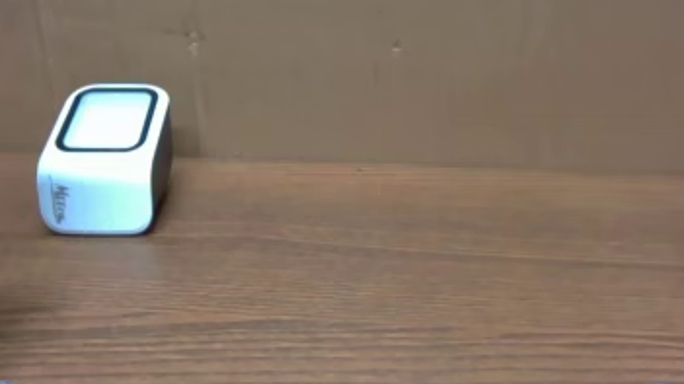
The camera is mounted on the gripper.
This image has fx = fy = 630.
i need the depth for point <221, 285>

448 millimeters, roughly.

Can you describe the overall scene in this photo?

A wood-grain surface fills the lower part of the view, with a plain brownish backdrop behind it. A white device with rounded corners and a dark-framed, pale window on its top stands on the left. The rest of the surface is mostly empty.

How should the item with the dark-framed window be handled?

Grip it gently by its sides and avoid pressing on or scratching the window.

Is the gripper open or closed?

Can't tell; no jaws clearly visible.

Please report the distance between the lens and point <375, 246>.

It's about 500 millimeters away.

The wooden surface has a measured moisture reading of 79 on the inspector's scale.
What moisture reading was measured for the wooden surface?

The wooden surface's moisture reading is 79 on the inspector's scale.

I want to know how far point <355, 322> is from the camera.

About 413 millimeters.

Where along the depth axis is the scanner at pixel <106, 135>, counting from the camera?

507 millimeters, roughly.

